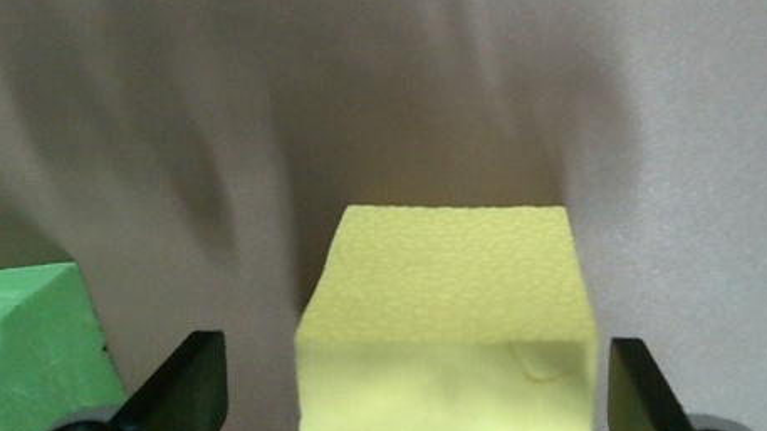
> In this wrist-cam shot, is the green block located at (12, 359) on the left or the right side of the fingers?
Pretty sure it's left.
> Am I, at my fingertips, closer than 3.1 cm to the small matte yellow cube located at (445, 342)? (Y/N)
N
